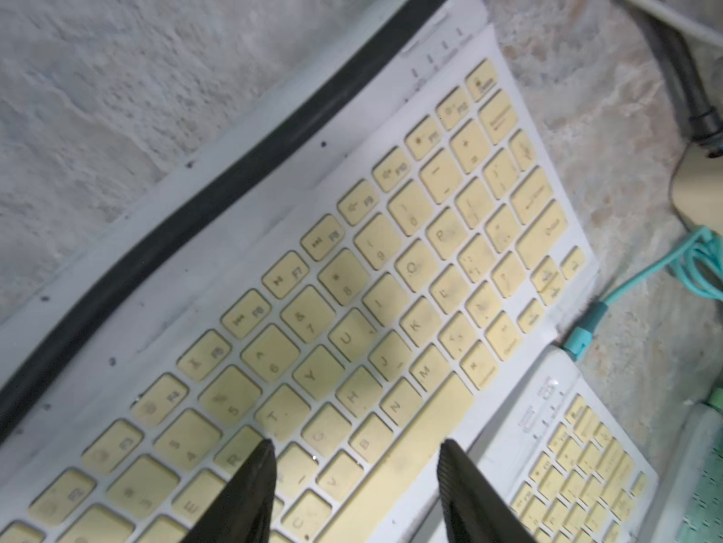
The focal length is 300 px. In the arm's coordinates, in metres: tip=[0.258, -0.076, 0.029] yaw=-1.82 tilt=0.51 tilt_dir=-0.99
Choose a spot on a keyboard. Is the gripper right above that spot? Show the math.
Keyboard: pixel (370, 334)
Spot straight below the gripper: (336, 413)
Error right in the picture ≈ 0.014 m
Error up in the picture ≈ 0.027 m
Picture right, in the arm's axes = (cos(yaw), sin(yaw)) = (cos(-1.82), sin(-1.82)) = (-0.247, -0.969)
Picture up, in the arm's axes = (-sin(yaw), cos(yaw)) = (0.969, -0.247)
Move = error right × picture right + error up × picture up = 0.014 × (-0.247, -0.969) + 0.027 × (0.969, -0.247) = (0.023, -0.020) m
Goal = tip + move = (0.258, -0.076) + (0.023, -0.020) = (0.281, -0.096) m
Distance to move = √(0.023² + (-0.020)²) = 0.030 m
Lined up (within 0.02 m)? 0.030 ≥ 0.02, so no
